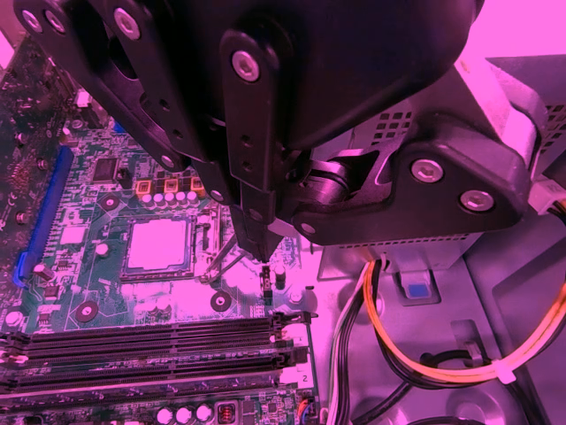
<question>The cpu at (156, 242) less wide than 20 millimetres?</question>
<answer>no</answer>
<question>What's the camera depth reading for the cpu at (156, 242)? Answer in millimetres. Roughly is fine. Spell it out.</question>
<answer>two hundred fifteen millimetres</answer>
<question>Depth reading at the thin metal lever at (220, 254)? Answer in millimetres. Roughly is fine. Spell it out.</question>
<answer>two hundred sixteen millimetres</answer>
